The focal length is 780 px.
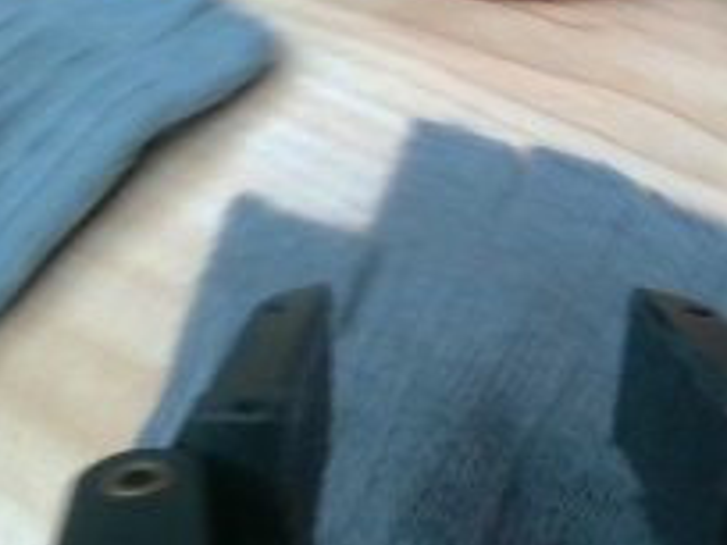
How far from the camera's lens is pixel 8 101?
0.608 ft

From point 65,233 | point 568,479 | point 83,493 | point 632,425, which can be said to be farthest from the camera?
point 65,233

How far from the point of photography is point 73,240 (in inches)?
6.99

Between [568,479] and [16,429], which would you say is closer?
[568,479]

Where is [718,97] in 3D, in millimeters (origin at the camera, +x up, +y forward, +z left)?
(39, 169, -79)

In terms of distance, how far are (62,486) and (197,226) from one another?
0.200 ft

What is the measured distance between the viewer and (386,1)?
0.198m

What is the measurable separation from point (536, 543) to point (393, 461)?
2.7cm

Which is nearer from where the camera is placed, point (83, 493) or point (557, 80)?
point (83, 493)

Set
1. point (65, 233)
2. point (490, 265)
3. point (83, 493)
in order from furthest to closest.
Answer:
point (65, 233) → point (490, 265) → point (83, 493)

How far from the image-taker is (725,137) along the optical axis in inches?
6.47

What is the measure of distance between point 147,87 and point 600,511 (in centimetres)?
13.2

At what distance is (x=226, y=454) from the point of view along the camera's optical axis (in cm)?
7.2

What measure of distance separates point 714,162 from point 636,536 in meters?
0.083

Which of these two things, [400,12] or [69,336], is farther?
[400,12]

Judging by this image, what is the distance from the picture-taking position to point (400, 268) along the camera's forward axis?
15.1cm

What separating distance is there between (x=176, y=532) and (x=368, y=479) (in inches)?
2.86

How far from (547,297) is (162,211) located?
0.088 m

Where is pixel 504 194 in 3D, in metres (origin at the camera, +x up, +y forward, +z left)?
(0.015, 0.154, -0.028)

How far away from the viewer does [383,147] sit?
17.7cm

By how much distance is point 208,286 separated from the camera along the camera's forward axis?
16.3cm

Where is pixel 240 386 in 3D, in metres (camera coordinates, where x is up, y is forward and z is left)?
(-0.012, 0.078, 0.012)

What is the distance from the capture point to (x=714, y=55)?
175mm
